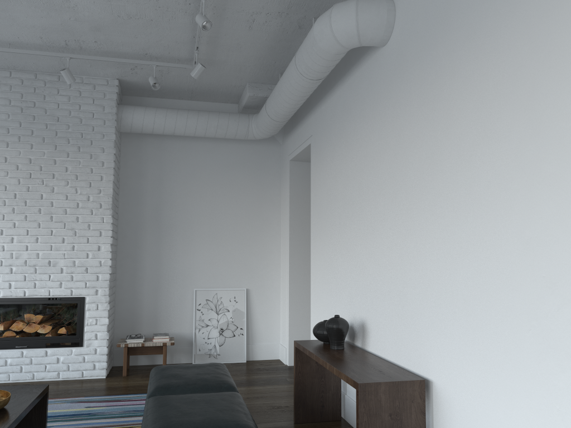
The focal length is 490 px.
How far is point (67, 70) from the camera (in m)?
4.631
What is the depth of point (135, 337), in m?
5.473
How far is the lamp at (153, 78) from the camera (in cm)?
485.6
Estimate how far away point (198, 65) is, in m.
4.486
